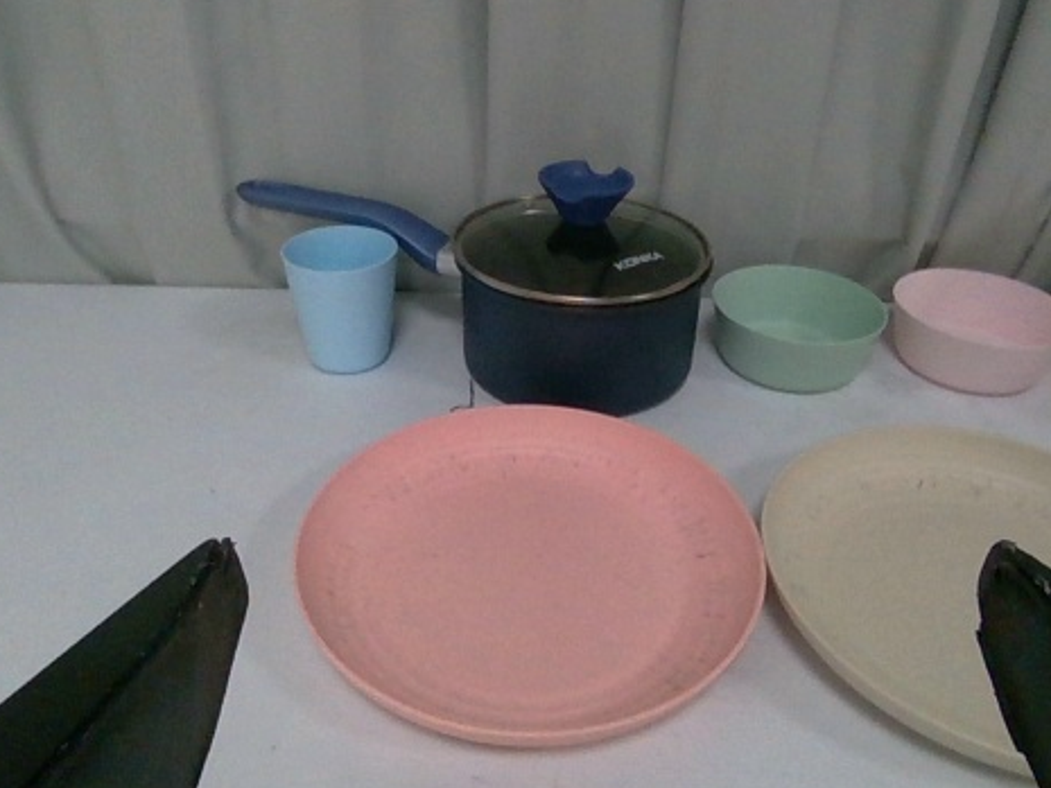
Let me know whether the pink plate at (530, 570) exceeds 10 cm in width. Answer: Yep
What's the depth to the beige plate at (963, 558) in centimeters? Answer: 46.3
